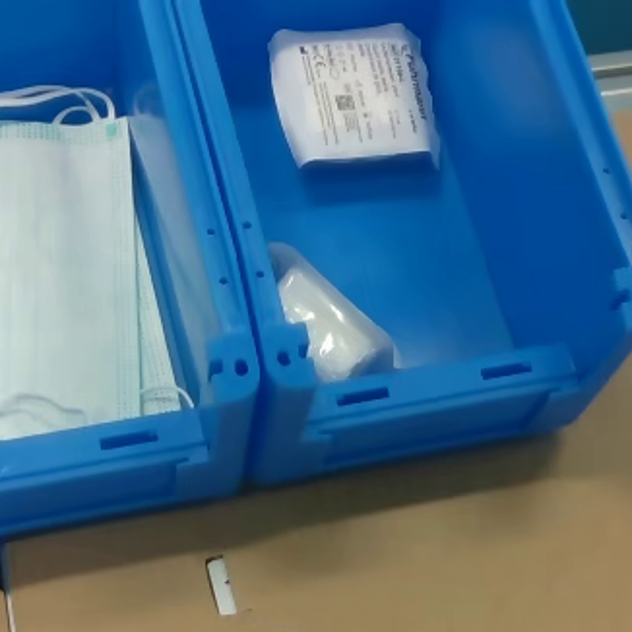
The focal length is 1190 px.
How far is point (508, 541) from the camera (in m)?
0.497
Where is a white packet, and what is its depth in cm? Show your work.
Pixel: (351, 97)
Endpoints: (275, 104), (430, 93)
Size in pixels = √((430 − 275)² + (104 − 93)²) = 155 px
True size ≈ 7.4 cm
Depth = focal length × true size / size in pixels = 1190 × 7.4 / 155 = 56.8 cm
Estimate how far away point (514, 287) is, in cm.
53.2
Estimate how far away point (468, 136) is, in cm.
55.9
